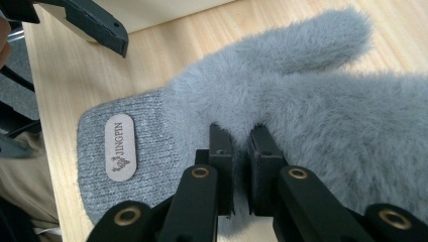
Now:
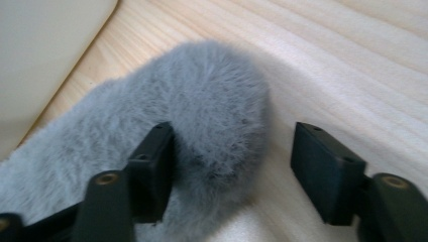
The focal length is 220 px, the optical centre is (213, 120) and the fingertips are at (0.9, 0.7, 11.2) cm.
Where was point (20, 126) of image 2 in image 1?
[158, 18]
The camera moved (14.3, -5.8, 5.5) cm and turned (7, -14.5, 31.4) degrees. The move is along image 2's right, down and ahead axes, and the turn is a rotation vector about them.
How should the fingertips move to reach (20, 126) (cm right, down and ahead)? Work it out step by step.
Same point in image 1: (158, 18)
Lens distortion: small
Corrected for the turn = (158, 18) rotated by (-7, 14.5, -31.4) degrees = (179, 77)
Parallax in x = 179 - 20 = 159 px
Pixels from centre = 179 - 213 = -34 px
Depth = (focal length * move right - pixels from centre * move ahead) / parallax = (220 * 14.3 - (-34) * 5.5) / 159 = (3146 - (-187)) / 159 = 3333 / 159 = 21.0 cm
Right of the camera ~ -18.6 cm
Down from the camera ~ 0.5 cm
From the fingertips = (right, down, depth) - fingertips = (-18.6, 0.5, 21.0) - (0.9, 0.7, 11.2) = (-19.5, -0.2, 9.8) cm
If I closed now, would that point be between the fingertips? no
